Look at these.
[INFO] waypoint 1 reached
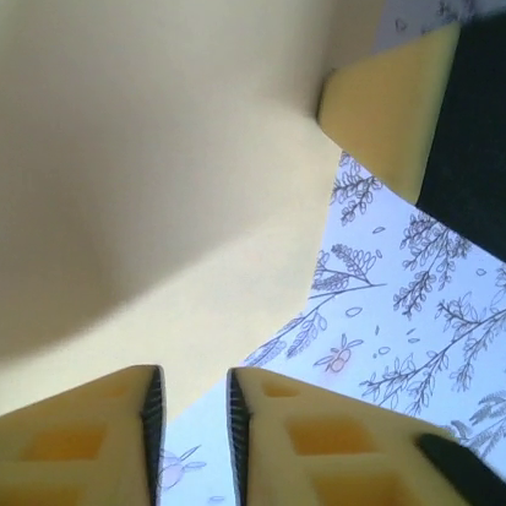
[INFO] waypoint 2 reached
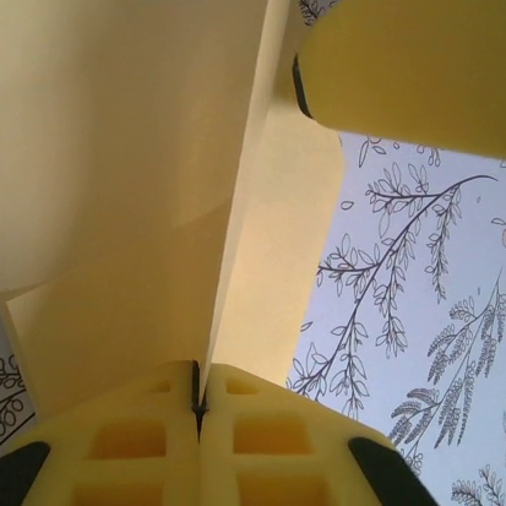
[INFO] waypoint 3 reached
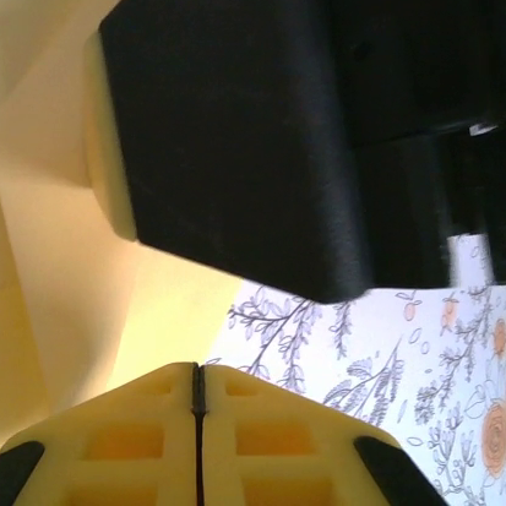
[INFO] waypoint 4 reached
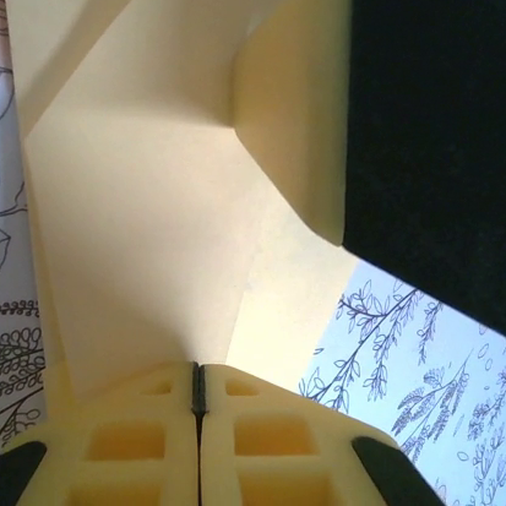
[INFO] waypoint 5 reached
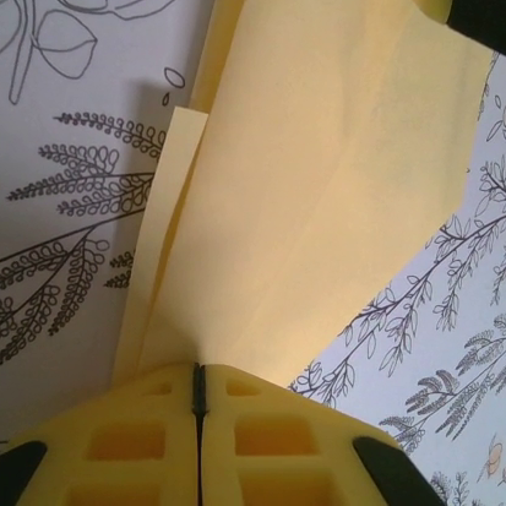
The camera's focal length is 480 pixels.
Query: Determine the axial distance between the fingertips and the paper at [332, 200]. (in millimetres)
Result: 29
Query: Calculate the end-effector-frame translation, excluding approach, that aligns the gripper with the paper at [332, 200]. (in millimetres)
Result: right: 30 and up: 27
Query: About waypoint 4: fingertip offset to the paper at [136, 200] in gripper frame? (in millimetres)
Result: left: 12, up: 34 and forward: 14
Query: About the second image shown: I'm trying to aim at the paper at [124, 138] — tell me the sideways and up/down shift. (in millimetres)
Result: left: 15 and up: 42
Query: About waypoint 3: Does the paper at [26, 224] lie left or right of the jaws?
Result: left
